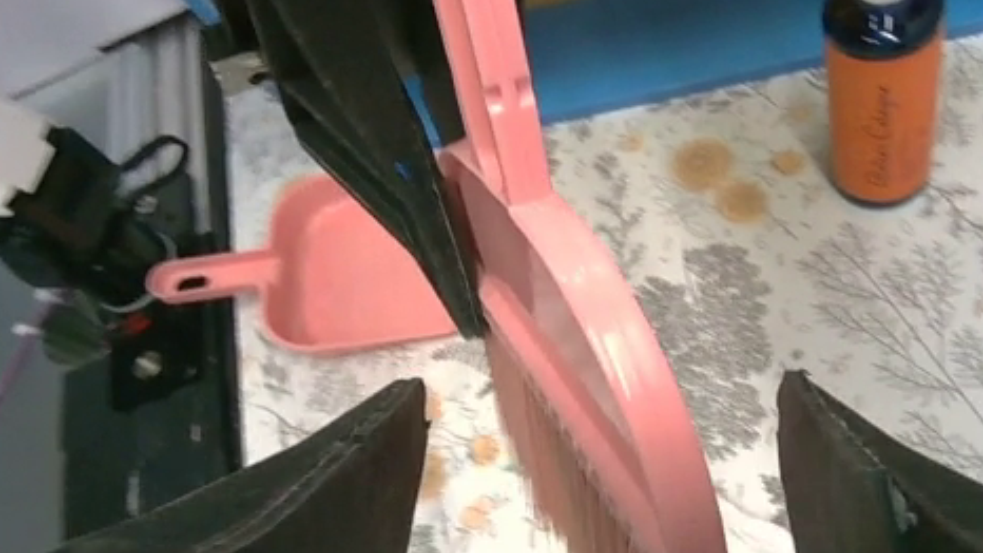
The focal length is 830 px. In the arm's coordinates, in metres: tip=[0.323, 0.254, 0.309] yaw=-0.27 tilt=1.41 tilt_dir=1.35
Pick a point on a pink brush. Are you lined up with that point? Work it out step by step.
Pink brush: at (640, 545)
Spot straight below the gripper: (602, 398)
Offset right in the picture ≈ 0.005 m
Offset up in the picture ≈ -0.025 m
Picture right, in the arm's axes = (cos(yaw), sin(yaw)) = (cos(-0.27), sin(-0.27)) = (0.964, -0.267)
Picture up, in the arm's axes = (-sin(yaw), cos(yaw)) = (0.267, 0.964)
Move = offset right * picture right + offset up * picture up = 0.005 * (0.964, -0.267) + (-0.025) * (0.267, 0.964) = (-0.002, -0.025) m
Target = tip + move = (0.323, 0.254) + (-0.002, -0.025) = (0.321, 0.229) m
Length of the move = sqrt((-0.002)^2 + (-0.025)^2) = 0.025 m
Lined up (within 0.02 m)? 0.025 >= 0.02, so no
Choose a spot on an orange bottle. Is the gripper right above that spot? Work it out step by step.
Orange bottle: at (884, 13)
Spot straight below the gripper: (602, 398)
Offset right in the picture ≈ 0.088 m
Offset up in the picture ≈ 0.233 m
Picture right, in the arm's axes = (cos(yaw), sin(yaw)) = (cos(-0.27), sin(-0.27)) = (0.964, -0.267)
Picture up, in the arm's axes = (-sin(yaw), cos(yaw)) = (0.267, 0.964)
Move = offset right * picture right + offset up * picture up = 0.088 * (0.964, -0.267) + 0.233 * (0.267, 0.964) = (0.147, 0.201) m
Target = tip + move = (0.323, 0.254) + (0.147, 0.201) = (0.470, 0.455) m
Length of the move = sqrt(0.147^2 + 0.201^2) = 0.249 m
Lined up (within 0.02 m)? 0.249 >= 0.02, so no
